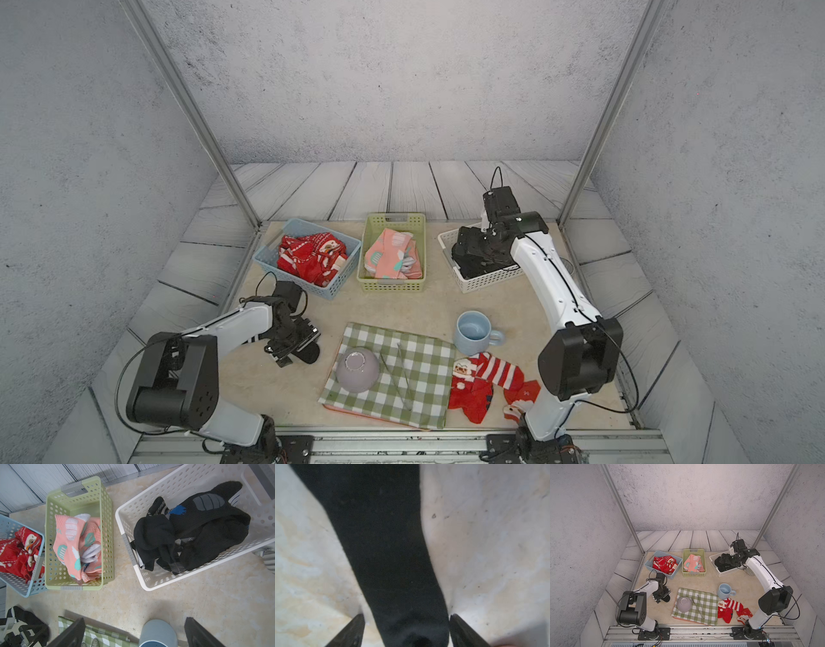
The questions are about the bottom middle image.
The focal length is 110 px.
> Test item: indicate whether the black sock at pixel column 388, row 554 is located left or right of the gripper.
left
